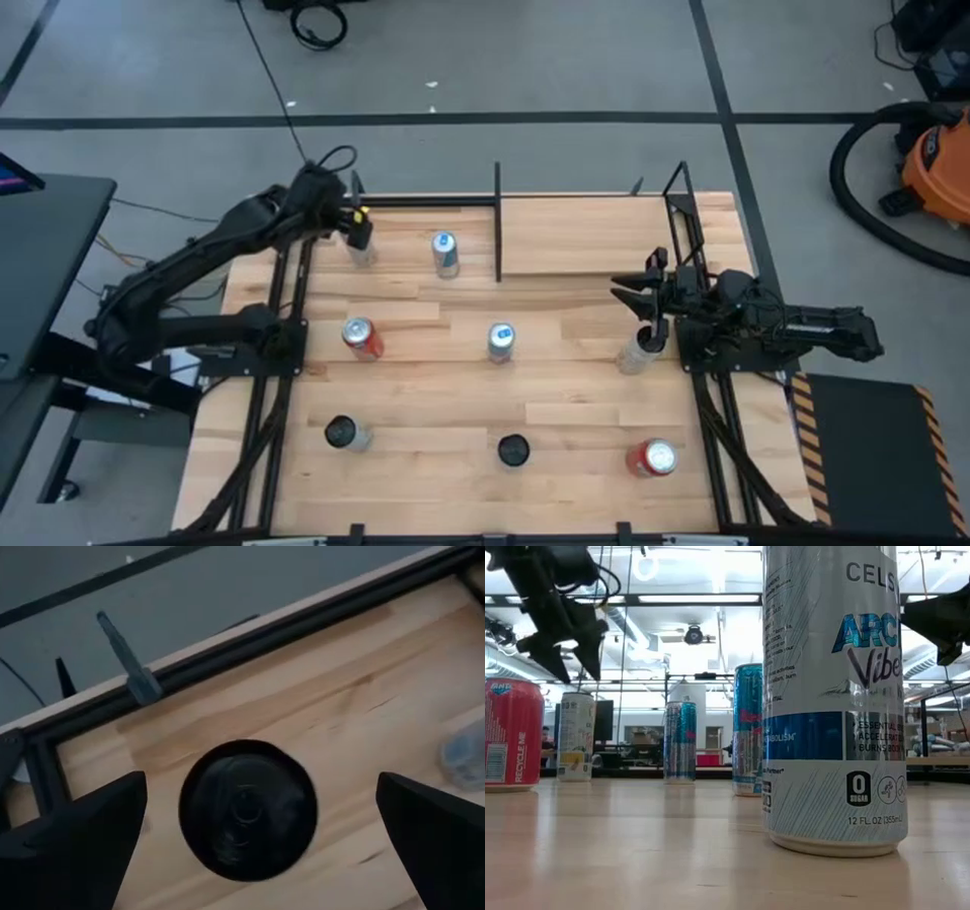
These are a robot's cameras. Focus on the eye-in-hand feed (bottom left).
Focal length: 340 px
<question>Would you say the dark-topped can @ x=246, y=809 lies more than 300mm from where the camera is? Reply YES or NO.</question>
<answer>NO.</answer>
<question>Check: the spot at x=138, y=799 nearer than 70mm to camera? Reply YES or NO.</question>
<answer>NO.</answer>
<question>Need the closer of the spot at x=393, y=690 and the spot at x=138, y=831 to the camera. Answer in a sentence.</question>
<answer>The spot at x=138, y=831 sits closer.</answer>
